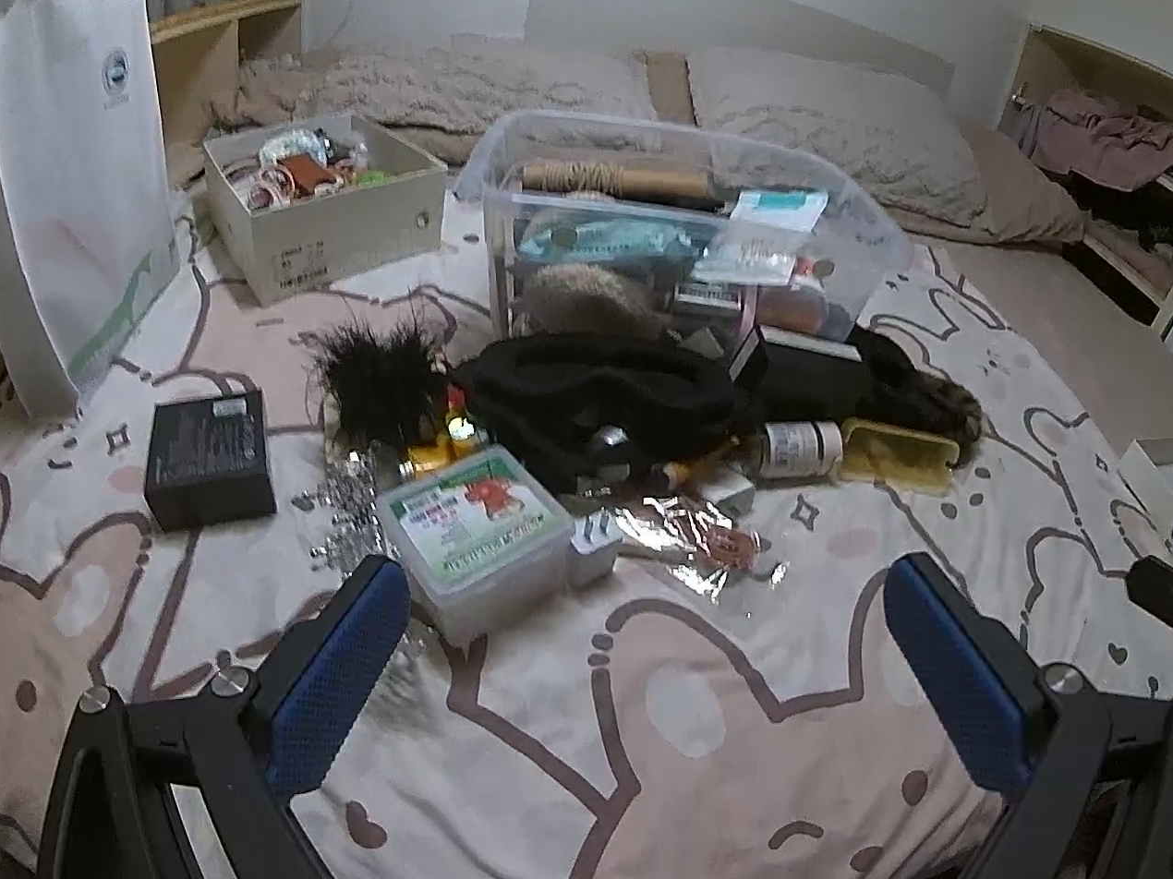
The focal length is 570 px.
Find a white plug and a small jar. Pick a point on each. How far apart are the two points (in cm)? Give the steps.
White plug: pixel (593, 545), depth ≈ 35.0 cm
Small jar: pixel (795, 448), depth ≈ 45.9 cm
Offset across the image ≈ 16.6 cm
Depth offset = 45.9 - 35.0 = 10.9 cm
Distance = sqrt(offset across the image^2 + depth offset^2) = sqrt(16.6^2 + 10.9^2) = 19.9 cm
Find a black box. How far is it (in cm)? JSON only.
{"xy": [210, 457], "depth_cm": 31.7}
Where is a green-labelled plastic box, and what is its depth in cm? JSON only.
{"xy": [473, 531], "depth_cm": 31.3}
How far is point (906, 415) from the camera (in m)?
0.503
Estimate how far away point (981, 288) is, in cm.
90.6
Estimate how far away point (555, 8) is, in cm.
108.5
